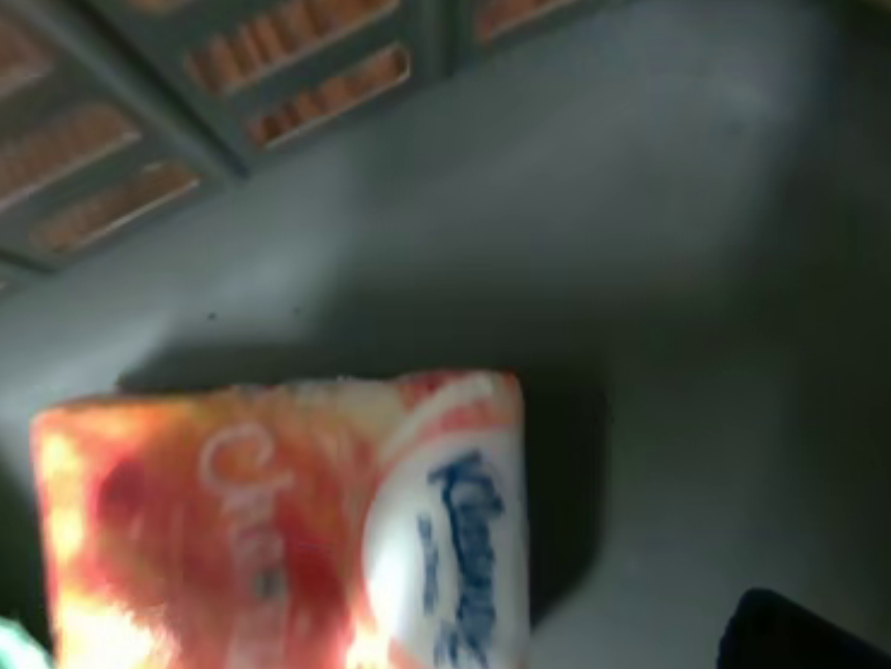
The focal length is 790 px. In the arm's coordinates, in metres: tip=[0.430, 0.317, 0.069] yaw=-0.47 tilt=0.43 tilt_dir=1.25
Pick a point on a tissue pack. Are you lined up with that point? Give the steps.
Tissue pack: at (287, 552)
Where the gripper would land: (343, 592)
Offset right in the image ~ -0.008 m
Offset up in the image ~ 0.005 m
Image right, in the arm's axes = (cos(yaw), sin(yaw)) = (cos(-0.47), sin(-0.47)) = (0.892, -0.453)
Image up, in the arm's axes = (-sin(yaw), cos(yaw)) = (0.453, 0.892)
Move = offset right * image right + offset up * image up = -0.008 * (0.892, -0.453) + 0.005 * (0.453, 0.892) = (-0.005, 0.008) m
Goal = tip + move = (0.430, 0.317) + (-0.005, 0.008) = (0.425, 0.325) m
Length of the move = sqrt((-0.005)**2 + 0.008**2) = 0.009 m
Lined up (within 0.02 m)? 0.009 < 0.02, so yes
